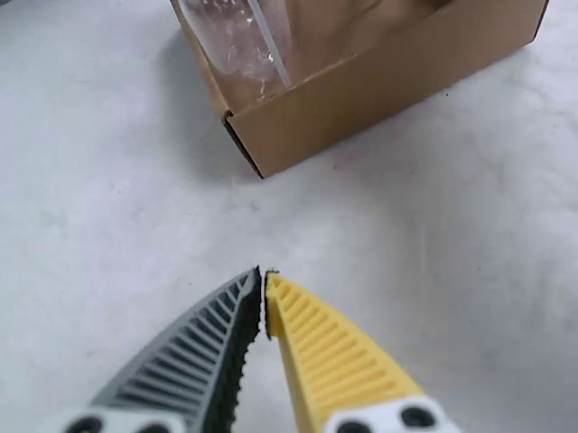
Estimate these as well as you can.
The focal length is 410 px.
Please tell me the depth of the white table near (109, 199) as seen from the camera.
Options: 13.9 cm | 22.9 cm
22.9 cm
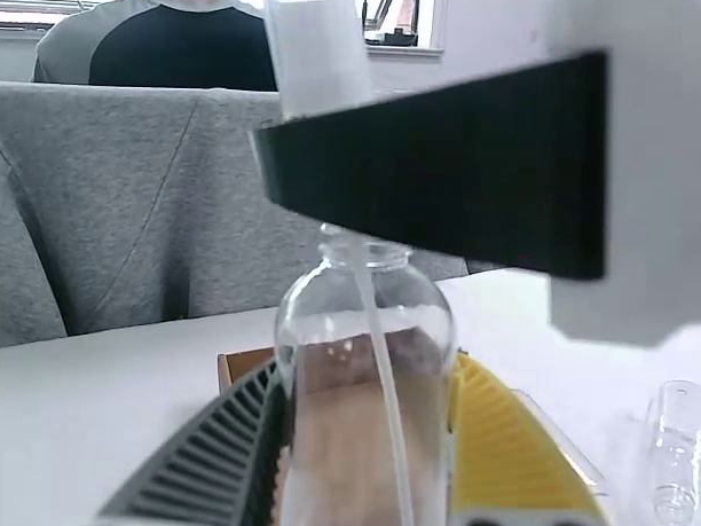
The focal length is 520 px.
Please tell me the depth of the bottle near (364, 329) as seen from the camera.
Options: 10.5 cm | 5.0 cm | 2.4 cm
10.5 cm
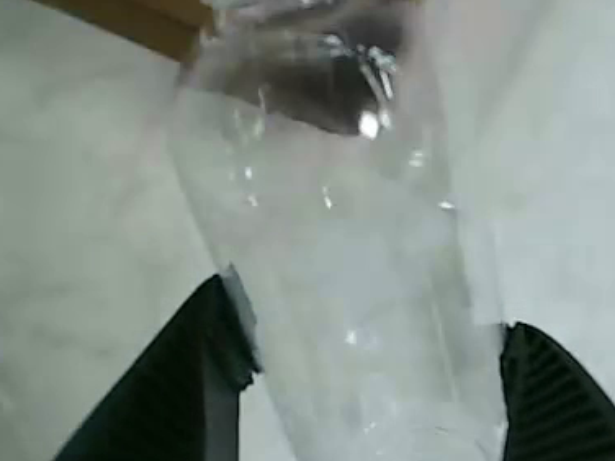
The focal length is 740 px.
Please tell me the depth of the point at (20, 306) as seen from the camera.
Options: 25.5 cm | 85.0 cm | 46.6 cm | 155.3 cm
25.5 cm
